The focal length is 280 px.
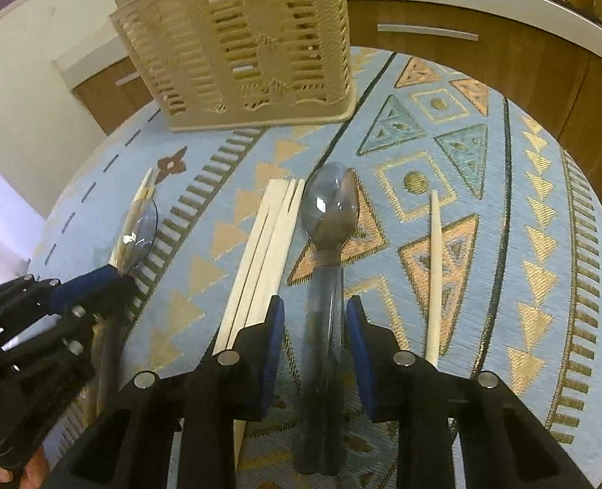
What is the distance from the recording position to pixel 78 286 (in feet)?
0.409

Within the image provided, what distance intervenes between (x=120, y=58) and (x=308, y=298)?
0.531m

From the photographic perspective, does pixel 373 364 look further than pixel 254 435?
No

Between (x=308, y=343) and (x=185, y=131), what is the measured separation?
22.8cm

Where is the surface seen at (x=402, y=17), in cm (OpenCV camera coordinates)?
(12.8, -29.9, 25.9)

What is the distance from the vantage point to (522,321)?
4.47 inches

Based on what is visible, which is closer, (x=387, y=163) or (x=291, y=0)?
(x=291, y=0)

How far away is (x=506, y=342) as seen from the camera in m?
0.111

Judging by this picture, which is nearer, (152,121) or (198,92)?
(198,92)

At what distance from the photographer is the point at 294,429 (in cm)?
11.5

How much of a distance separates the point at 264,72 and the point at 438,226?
0.525ft

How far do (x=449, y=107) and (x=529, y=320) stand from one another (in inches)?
7.30

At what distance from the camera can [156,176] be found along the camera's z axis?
0.221 m

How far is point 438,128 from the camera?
189mm

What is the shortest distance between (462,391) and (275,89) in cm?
21.6

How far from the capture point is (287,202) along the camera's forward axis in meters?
0.175

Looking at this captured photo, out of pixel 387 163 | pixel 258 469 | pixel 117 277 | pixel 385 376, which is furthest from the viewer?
pixel 387 163

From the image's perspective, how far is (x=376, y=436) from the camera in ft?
0.348

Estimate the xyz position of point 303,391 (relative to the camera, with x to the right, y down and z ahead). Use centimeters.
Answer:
(0.0, 7.1, 12.1)

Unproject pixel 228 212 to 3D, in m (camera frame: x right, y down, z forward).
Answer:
(-0.049, -0.021, 0.183)

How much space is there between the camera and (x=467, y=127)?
0.605 ft

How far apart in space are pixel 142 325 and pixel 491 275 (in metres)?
0.215

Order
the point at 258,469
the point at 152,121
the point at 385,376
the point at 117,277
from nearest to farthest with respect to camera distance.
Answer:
the point at 385,376 → the point at 258,469 → the point at 117,277 → the point at 152,121
